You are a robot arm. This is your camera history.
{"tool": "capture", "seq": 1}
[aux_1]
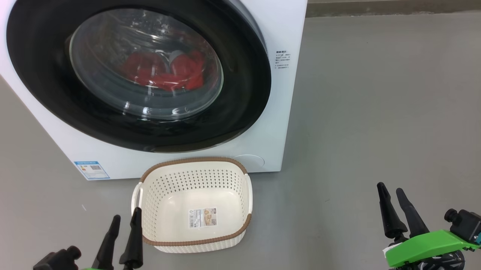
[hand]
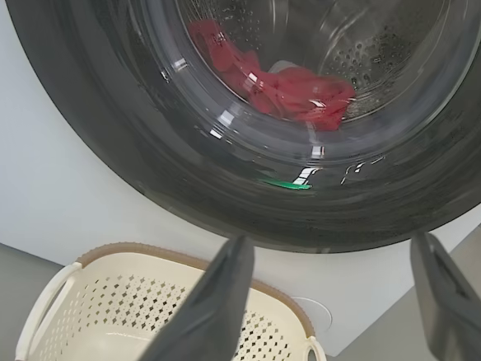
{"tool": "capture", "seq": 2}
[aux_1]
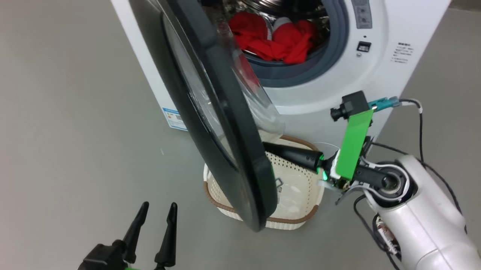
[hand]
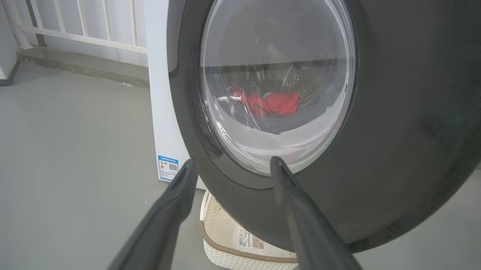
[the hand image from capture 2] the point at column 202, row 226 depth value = 19.3 in
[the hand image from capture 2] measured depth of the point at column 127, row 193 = 21.6 in
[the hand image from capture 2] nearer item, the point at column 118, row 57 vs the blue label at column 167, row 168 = the blue label at column 167, row 168
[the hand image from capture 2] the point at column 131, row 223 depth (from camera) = 19.1 in
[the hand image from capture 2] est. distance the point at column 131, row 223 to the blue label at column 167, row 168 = 6.9 in
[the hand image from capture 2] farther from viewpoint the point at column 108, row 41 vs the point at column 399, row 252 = the point at column 108, row 41
